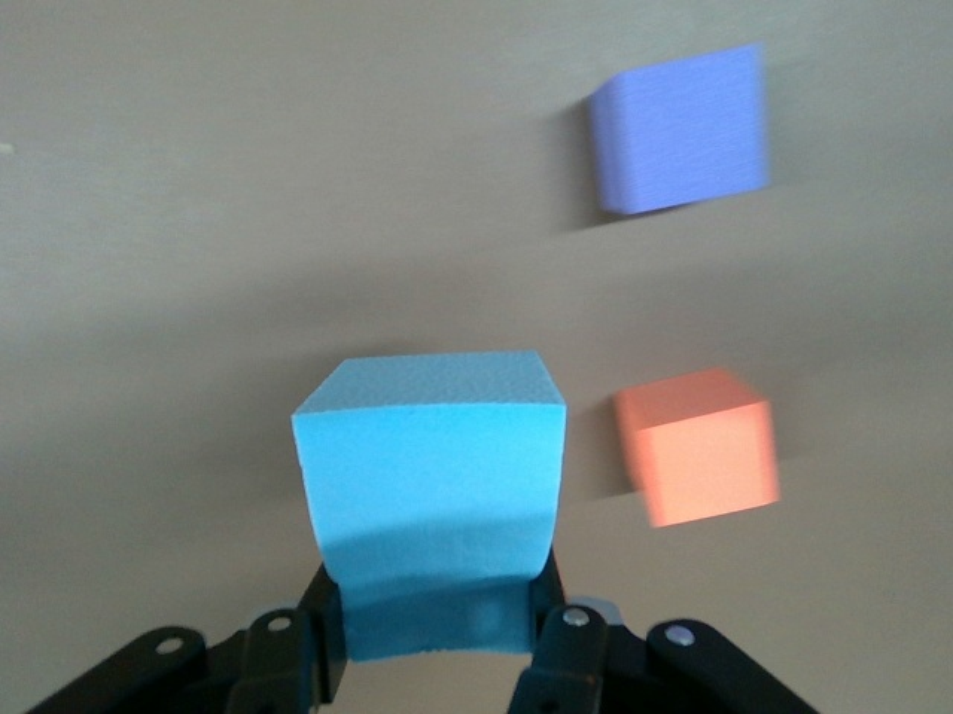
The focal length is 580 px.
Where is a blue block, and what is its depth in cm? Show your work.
Pixel: (679, 134)
Opposite edges: (667, 63), (695, 200)
Size in pixels = √((695 − 667)² + (200 − 63)²) = 140 px
True size ≈ 5.7 cm
Depth = focal length × true size / size in pixels = 580 × 5.7 / 140 = 23.6 cm
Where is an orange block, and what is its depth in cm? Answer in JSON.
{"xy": [693, 430], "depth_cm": 29.0}
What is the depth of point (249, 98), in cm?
29.6
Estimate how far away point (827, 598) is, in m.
0.39
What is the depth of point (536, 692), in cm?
8.8
